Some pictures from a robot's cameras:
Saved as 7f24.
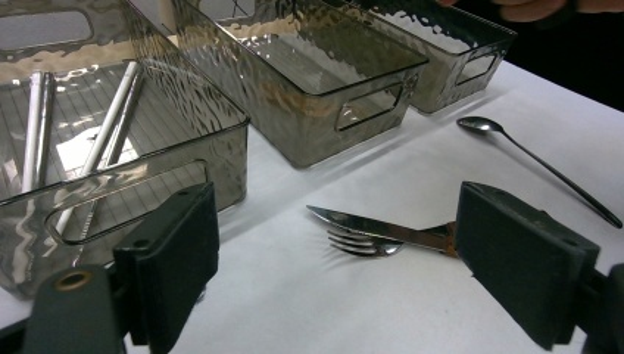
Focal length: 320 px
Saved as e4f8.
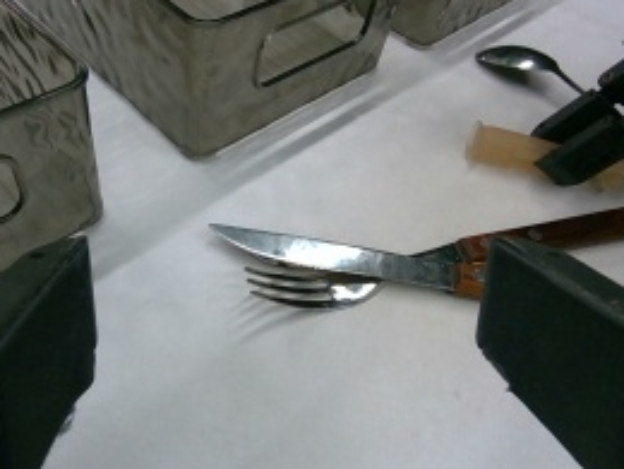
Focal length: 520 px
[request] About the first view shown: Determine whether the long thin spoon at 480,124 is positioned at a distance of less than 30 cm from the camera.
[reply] No
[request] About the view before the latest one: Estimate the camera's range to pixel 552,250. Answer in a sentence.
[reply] In camera coordinates, pixel 552,250 has a depth of 6.4 cm.
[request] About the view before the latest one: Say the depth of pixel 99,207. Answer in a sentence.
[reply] The photo places pixel 99,207 at a depth of 22.7 cm.
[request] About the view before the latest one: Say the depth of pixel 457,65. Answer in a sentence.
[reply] Relative to the camera, pixel 457,65 sits at a depth of 33.9 cm.
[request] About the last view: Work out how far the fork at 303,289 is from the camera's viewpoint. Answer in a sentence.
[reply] The fork at 303,289 sits 22.0 cm from the camera.
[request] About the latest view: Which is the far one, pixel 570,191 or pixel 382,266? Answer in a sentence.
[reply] Checking pixel 570,191 against pixel 382,266, the farther from the camera turns out to be pixel 570,191.
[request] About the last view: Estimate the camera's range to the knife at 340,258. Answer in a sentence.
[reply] Looking through the camera, the knife at 340,258 is about 22.9 cm away.
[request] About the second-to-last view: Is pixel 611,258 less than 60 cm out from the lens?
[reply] Yes
